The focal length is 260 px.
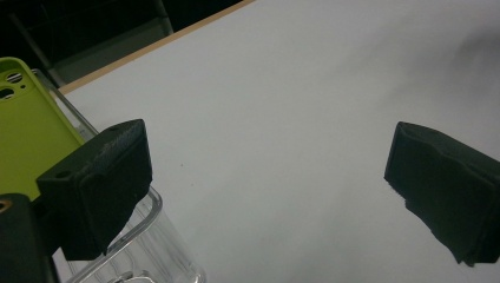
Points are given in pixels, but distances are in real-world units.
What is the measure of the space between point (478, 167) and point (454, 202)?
0.43 inches

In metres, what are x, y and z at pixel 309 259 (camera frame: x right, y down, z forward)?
(0.034, 0.068, 0.146)

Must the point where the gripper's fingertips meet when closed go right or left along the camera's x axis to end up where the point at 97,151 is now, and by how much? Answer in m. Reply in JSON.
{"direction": "left", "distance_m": 0.052}

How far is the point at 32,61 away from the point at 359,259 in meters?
1.705

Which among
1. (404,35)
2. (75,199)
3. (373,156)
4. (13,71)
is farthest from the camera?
(404,35)

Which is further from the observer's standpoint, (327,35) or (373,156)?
(327,35)

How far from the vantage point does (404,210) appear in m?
0.159

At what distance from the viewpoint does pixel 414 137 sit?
0.260 ft

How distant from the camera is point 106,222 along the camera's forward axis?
0.226 ft

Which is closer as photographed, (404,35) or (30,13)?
(404,35)

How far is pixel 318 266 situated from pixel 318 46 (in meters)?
0.297

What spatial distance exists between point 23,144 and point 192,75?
7.79 inches

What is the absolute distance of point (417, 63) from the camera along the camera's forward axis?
282 millimetres

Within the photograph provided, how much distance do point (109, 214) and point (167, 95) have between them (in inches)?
10.46

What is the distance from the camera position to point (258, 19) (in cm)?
48.0

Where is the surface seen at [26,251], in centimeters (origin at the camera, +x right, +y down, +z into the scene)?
(-4.1, 2.0, 4.7)

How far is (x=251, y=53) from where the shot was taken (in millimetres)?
371

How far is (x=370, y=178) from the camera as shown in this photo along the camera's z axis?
180mm

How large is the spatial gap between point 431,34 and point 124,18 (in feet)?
6.014

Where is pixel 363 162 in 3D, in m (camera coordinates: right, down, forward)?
(0.086, 0.015, 0.192)

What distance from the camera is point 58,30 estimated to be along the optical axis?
4.604ft

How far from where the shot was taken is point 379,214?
159mm

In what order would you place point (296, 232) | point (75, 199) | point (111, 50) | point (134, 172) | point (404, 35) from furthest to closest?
point (111, 50), point (404, 35), point (296, 232), point (134, 172), point (75, 199)

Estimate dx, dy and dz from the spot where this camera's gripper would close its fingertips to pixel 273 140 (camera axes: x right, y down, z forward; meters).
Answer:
(0.010, -0.003, 0.113)

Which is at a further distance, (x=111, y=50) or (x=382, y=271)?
(x=111, y=50)

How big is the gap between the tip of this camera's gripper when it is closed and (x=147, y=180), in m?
0.052

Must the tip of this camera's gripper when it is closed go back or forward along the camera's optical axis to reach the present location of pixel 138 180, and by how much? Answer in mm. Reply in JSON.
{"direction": "back", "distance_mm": 26}
